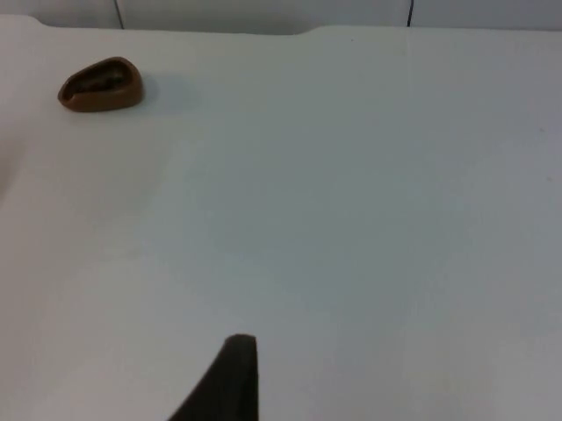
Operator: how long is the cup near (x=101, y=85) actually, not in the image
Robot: Best guess, 9.4 cm.
